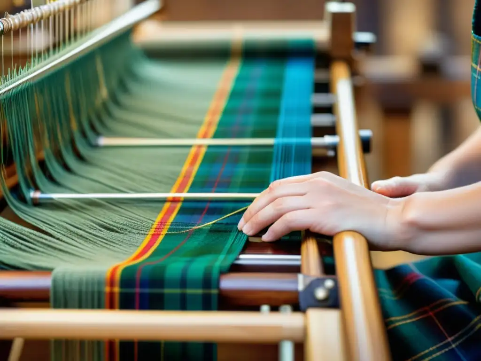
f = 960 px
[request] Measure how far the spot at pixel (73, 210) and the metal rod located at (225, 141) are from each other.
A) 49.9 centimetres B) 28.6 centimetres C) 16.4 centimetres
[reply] B
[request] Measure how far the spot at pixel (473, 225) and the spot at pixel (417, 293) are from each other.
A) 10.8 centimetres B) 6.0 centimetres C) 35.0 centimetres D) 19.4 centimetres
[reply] D
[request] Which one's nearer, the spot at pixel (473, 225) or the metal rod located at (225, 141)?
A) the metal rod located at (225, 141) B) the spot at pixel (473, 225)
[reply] B
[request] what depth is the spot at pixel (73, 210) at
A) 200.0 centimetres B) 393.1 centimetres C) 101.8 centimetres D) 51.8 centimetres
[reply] C
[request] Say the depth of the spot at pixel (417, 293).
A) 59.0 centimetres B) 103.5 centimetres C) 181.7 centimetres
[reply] B
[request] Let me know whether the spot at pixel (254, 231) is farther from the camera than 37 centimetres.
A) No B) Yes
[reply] B
